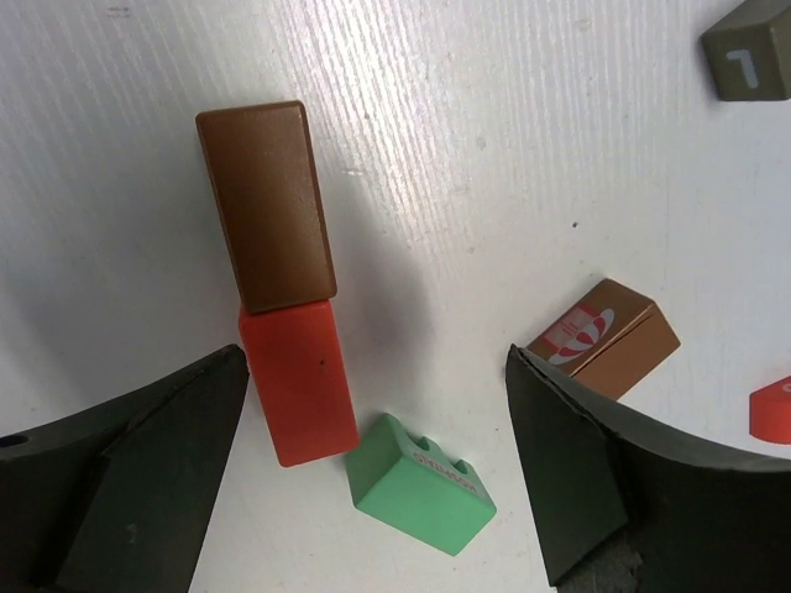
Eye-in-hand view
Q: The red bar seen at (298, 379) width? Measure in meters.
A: Around 0.029 m
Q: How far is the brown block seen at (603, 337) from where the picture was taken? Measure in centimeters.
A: Around 19.1 cm
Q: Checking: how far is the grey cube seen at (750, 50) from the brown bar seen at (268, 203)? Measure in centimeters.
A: Around 17.7 cm
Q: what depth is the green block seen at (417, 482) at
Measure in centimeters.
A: Around 19.1 cm
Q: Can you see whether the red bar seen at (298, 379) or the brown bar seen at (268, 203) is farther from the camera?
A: The red bar
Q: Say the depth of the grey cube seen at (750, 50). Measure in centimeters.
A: Around 17.0 cm
